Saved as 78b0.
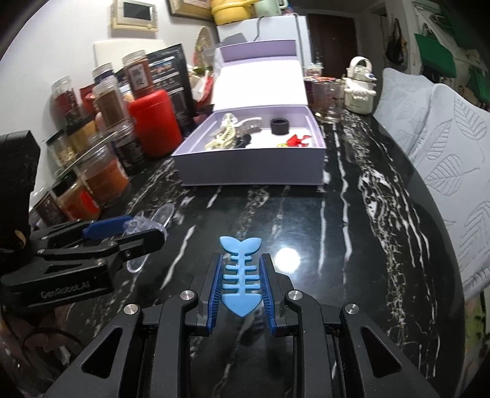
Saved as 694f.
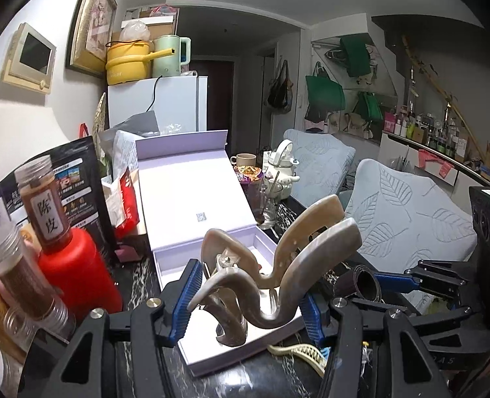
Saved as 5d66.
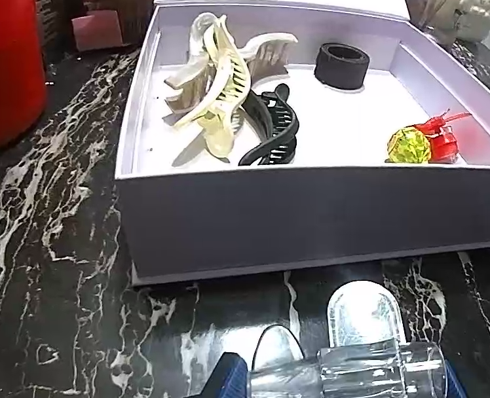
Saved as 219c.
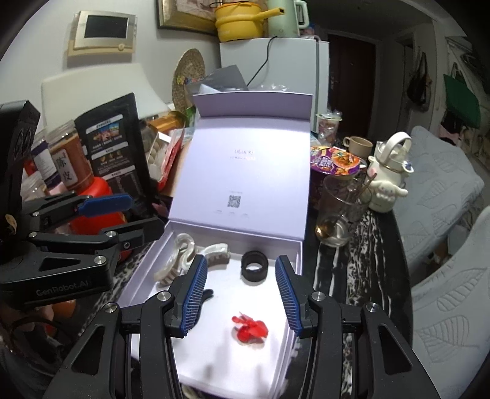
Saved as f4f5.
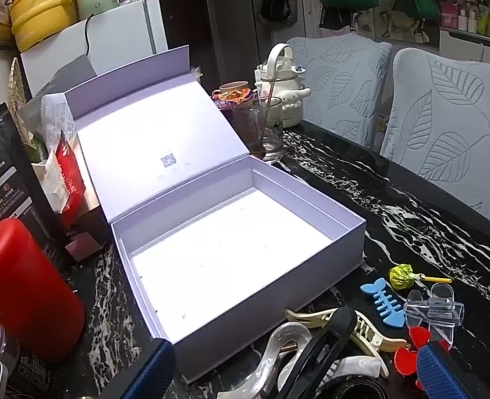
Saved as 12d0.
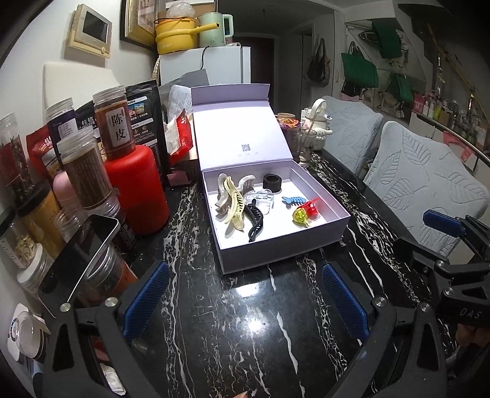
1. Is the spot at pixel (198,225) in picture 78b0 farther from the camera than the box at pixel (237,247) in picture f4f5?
no
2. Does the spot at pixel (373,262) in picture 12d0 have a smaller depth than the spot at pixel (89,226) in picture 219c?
no
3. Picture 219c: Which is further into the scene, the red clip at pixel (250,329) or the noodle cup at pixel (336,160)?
the noodle cup
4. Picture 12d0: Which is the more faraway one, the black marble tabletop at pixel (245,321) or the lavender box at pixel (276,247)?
the lavender box
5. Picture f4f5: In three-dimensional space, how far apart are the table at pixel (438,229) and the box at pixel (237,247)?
0.256 m
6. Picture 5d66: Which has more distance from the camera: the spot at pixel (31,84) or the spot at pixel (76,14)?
the spot at pixel (76,14)
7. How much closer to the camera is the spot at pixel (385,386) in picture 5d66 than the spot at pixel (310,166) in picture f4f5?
0.399 m
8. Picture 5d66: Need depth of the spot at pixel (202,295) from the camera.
0.171 m
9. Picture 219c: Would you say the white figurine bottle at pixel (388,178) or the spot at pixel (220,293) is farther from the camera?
the white figurine bottle at pixel (388,178)
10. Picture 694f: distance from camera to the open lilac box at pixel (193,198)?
0.410 m
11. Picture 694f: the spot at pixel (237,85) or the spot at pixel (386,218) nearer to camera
the spot at pixel (386,218)
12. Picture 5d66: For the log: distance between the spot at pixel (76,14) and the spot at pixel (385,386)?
0.387 m
